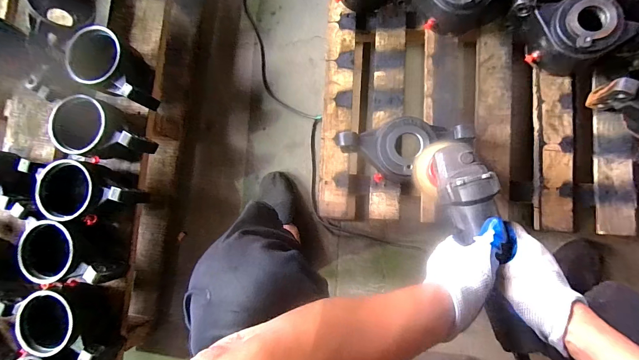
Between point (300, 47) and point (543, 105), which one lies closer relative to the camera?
point (543, 105)

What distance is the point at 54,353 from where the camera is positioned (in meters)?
0.566

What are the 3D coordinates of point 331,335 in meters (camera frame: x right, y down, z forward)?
(0.009, 0.116, 0.234)

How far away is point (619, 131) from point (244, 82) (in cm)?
80.1

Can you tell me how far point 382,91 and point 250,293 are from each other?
1.653 ft

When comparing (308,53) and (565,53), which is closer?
(565,53)

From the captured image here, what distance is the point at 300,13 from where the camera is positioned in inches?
31.43

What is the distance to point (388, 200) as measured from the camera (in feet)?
2.046

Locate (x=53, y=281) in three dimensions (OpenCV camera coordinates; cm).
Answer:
(-48.5, 18.5, 57.3)

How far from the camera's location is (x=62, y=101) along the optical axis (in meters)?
0.634

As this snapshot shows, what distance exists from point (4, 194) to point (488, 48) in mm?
1002

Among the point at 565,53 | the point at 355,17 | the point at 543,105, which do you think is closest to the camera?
the point at 565,53

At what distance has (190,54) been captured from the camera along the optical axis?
813 millimetres

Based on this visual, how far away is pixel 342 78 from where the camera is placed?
0.656 meters

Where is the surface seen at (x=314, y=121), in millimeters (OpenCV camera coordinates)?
(-13, -141, 764)

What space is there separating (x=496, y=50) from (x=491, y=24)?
0.188 feet

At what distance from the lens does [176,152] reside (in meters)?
0.797

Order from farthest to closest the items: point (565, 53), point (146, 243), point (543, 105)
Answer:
1. point (146, 243)
2. point (543, 105)
3. point (565, 53)

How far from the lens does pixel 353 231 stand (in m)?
0.724

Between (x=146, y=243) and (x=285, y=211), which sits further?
(x=146, y=243)

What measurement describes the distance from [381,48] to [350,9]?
111 mm

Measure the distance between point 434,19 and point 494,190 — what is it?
386mm

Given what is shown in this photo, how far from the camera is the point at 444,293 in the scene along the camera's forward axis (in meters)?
0.304
